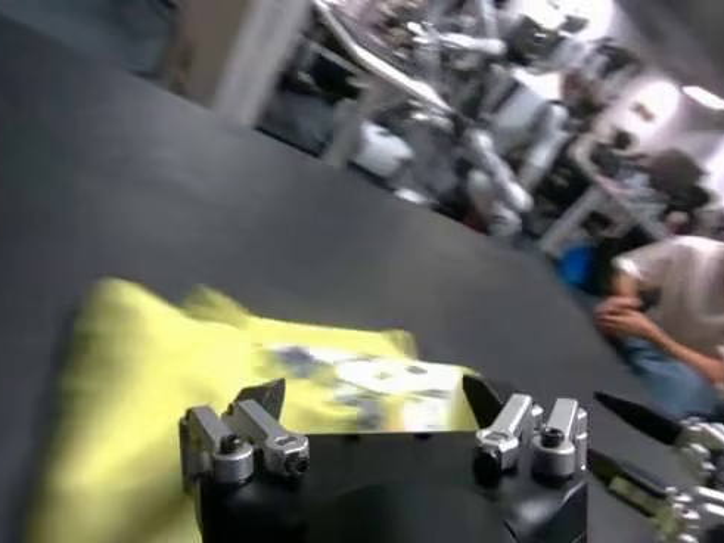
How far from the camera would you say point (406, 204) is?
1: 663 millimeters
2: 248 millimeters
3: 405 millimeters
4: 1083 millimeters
1
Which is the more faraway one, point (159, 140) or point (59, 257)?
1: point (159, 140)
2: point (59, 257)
1
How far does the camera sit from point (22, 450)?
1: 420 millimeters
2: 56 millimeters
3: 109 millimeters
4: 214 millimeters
4
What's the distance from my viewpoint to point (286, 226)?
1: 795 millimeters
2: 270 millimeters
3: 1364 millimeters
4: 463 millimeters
4
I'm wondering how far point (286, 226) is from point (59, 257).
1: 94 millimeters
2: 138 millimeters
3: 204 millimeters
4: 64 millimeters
3
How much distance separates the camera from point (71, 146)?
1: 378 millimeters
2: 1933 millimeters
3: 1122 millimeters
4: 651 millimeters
1
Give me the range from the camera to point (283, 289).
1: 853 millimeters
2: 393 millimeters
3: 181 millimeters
2
